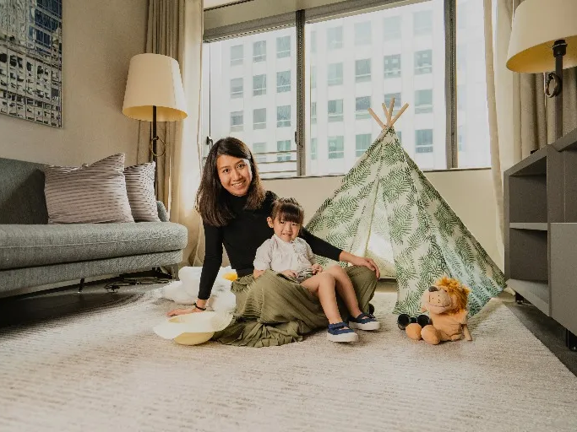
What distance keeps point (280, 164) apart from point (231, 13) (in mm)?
1398

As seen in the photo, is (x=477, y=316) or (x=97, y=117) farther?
(x=97, y=117)

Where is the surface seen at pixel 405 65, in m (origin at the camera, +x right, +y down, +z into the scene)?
(0.92, -1.19, 3.28)

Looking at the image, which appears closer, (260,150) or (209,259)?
(209,259)

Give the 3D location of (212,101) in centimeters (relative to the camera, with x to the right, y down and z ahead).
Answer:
(-71, -107, 386)

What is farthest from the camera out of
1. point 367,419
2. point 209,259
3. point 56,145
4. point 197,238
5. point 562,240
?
point 197,238

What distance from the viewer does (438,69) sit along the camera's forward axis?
10.2 ft

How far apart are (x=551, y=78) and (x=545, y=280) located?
0.97 metres

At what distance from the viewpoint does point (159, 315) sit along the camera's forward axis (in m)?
1.84

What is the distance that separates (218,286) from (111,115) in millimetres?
1830

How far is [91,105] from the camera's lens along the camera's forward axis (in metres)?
2.95

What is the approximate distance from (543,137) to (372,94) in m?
1.33

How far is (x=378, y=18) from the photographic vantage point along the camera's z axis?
336cm

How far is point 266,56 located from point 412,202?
2.40 meters

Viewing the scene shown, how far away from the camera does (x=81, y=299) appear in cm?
226

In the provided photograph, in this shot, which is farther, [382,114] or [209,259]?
[382,114]

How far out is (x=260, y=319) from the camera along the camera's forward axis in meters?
1.48

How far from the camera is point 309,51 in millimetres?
3464

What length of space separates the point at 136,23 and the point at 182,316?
115 inches

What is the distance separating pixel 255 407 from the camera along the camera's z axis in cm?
91

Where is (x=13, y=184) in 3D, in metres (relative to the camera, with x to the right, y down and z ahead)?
(-1.42, -0.16, 2.11)

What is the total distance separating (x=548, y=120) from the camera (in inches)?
95.5

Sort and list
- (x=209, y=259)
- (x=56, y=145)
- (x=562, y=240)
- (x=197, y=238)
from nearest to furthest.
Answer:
1. (x=562, y=240)
2. (x=209, y=259)
3. (x=56, y=145)
4. (x=197, y=238)
